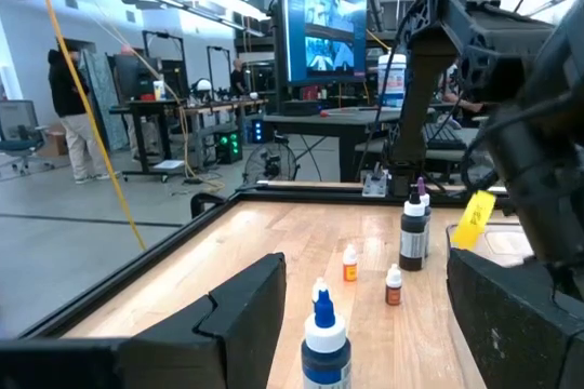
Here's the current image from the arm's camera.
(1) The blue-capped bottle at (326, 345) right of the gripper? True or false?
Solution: false
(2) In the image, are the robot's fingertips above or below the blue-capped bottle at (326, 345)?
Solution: above
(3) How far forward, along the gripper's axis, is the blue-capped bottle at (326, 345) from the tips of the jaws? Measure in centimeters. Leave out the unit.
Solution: 8.4
